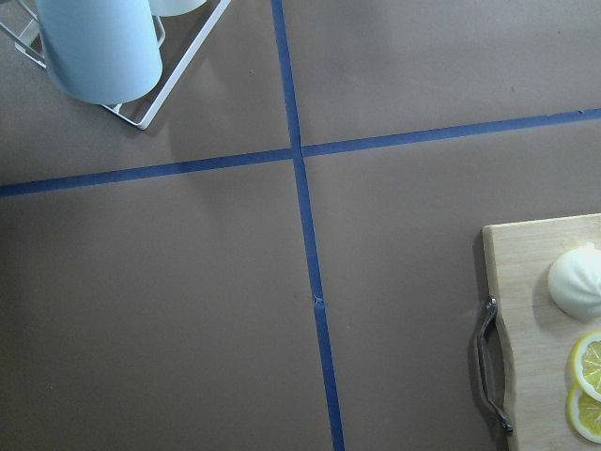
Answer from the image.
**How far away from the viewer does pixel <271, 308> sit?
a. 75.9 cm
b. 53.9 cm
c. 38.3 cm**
c

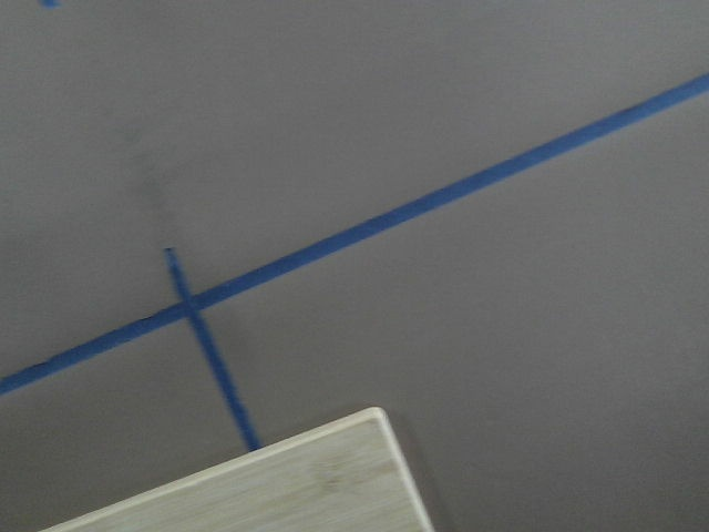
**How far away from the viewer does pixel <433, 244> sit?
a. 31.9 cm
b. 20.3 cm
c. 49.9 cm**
a

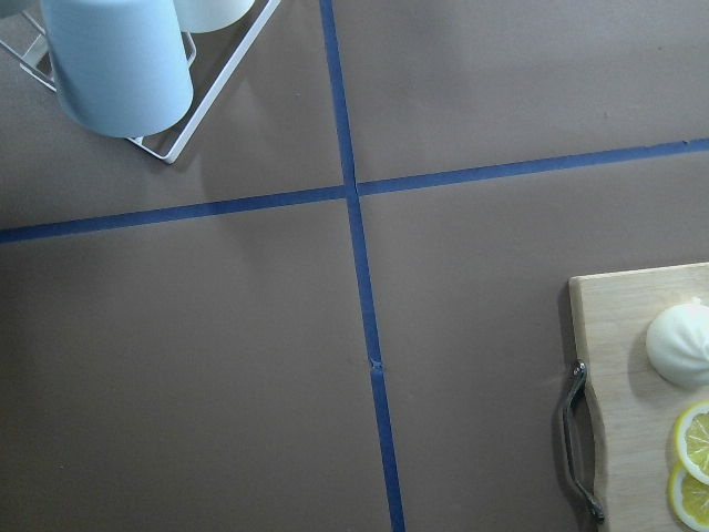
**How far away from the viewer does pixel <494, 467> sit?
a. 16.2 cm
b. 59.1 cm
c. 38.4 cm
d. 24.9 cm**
c

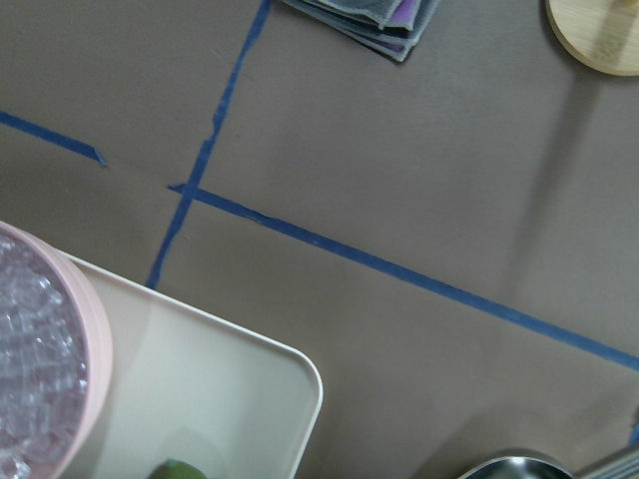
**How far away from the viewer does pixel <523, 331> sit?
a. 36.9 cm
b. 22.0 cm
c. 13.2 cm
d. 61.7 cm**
a

